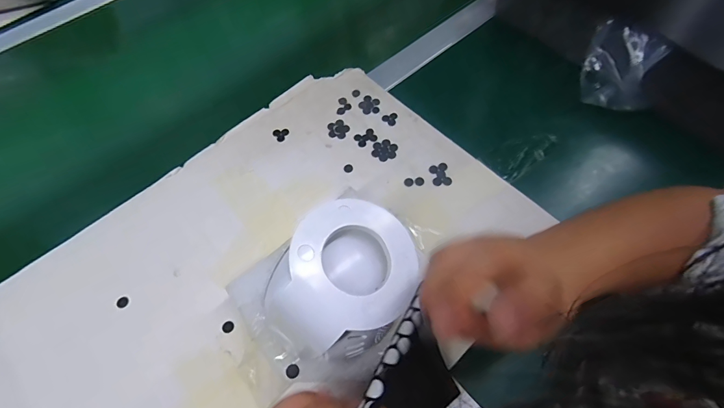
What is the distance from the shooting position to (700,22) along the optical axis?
50.3cm

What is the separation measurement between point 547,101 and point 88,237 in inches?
22.85

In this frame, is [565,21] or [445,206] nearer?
[445,206]

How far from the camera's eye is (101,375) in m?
0.325

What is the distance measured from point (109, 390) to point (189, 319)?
0.082 m

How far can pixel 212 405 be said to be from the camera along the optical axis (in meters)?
0.310

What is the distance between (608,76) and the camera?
0.407 meters

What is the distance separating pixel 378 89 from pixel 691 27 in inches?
19.29

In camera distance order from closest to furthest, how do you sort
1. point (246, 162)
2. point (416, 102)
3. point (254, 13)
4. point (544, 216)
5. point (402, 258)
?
point (402, 258), point (544, 216), point (246, 162), point (416, 102), point (254, 13)

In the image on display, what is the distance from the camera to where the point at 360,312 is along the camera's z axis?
0.730 ft

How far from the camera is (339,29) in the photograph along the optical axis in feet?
3.246

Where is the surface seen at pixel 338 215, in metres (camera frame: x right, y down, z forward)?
(-0.016, 0.007, 0.245)

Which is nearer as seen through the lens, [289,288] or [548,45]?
[289,288]

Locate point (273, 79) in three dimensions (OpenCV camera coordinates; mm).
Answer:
(-269, -378, 1098)

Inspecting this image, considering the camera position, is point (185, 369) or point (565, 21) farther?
point (565, 21)

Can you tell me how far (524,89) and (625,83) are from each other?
137 millimetres

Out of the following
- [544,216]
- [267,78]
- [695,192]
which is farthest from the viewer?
[267,78]

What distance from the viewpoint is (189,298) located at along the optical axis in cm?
35.2

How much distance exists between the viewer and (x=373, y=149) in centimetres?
42.1

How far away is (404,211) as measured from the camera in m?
0.380

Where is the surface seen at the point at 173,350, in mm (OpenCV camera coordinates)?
(-169, 131, 333)

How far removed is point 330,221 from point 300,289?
4.8 centimetres

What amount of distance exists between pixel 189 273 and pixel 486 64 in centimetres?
49.6
